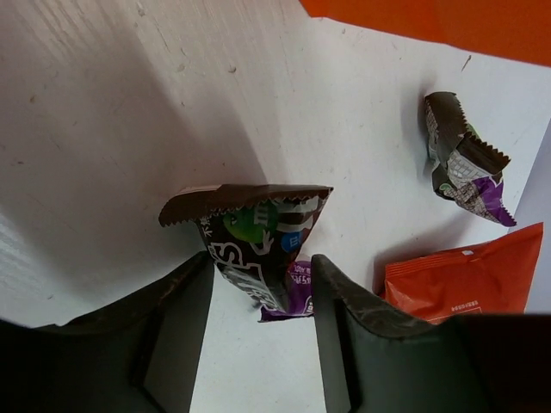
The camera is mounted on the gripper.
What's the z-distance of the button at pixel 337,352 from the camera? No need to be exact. can't see any button
Does this frame include the dark purple candy packet? (yes/no) yes
